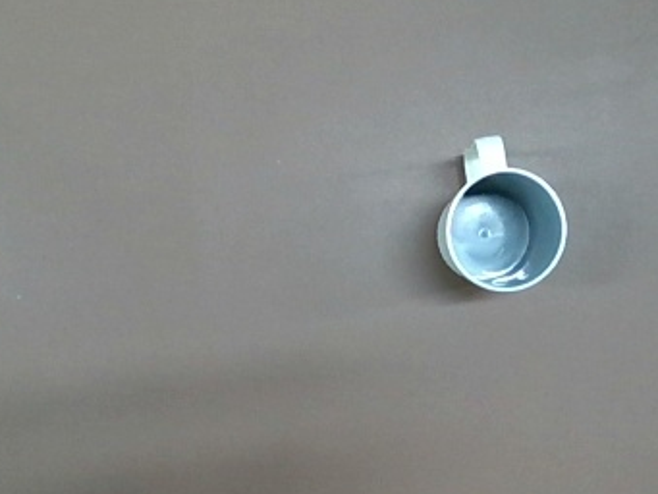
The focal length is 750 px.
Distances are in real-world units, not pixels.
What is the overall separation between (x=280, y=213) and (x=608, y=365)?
0.296 metres

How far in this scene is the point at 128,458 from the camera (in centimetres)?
62.1

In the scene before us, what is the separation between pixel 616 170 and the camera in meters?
0.603

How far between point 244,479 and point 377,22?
38.9 cm

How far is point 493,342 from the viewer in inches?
23.87

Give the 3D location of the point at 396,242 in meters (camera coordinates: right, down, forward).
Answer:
(0.055, -0.003, 0.612)

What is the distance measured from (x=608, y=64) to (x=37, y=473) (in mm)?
580

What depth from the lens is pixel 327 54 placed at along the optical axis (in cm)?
61.5

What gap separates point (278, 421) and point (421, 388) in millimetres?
122

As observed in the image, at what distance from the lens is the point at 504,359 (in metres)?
0.605

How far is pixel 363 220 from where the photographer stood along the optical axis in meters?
0.613

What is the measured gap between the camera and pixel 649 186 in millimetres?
601

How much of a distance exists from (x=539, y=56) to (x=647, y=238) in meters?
0.169

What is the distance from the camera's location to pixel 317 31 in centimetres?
61.6

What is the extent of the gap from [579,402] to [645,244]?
0.139 metres

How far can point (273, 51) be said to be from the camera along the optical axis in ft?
2.025

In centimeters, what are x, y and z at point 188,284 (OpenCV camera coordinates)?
(-11.6, 3.2, 61.9)

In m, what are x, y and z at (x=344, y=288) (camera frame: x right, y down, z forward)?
(0.013, 0.035, 0.613)
